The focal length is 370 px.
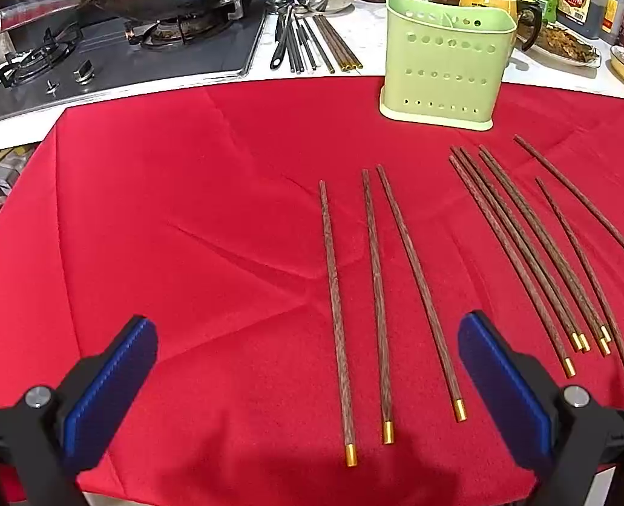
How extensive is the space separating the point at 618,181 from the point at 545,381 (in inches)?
16.97

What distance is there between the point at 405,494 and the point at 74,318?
297 mm

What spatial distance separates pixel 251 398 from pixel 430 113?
35.2cm

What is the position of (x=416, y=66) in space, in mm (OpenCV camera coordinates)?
(112, -195, 348)

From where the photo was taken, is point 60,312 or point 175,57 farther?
point 175,57

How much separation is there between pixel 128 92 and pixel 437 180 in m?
0.47

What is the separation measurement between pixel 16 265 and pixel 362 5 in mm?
783

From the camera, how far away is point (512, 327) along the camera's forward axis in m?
0.26

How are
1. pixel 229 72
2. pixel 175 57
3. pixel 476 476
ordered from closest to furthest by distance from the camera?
pixel 476 476, pixel 229 72, pixel 175 57

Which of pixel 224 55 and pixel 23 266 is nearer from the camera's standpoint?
pixel 23 266

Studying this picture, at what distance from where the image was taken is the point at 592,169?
0.35m

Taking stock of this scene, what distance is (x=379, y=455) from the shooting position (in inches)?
8.56

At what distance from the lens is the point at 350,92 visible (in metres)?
0.45

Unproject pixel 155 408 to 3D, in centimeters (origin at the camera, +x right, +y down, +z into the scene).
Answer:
(-11.3, 11.6, 23.9)

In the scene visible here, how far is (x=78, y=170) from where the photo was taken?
390mm

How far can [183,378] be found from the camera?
0.25 m

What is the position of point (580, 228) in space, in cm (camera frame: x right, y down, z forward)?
(27.3, -1.8, 30.7)

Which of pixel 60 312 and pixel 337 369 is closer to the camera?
pixel 337 369

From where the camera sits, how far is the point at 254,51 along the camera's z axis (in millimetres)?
539

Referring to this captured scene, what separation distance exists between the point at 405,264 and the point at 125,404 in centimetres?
24.9

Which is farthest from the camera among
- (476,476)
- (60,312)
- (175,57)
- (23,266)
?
(175,57)

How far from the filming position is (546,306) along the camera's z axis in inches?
10.48

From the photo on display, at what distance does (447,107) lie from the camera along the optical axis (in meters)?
0.38
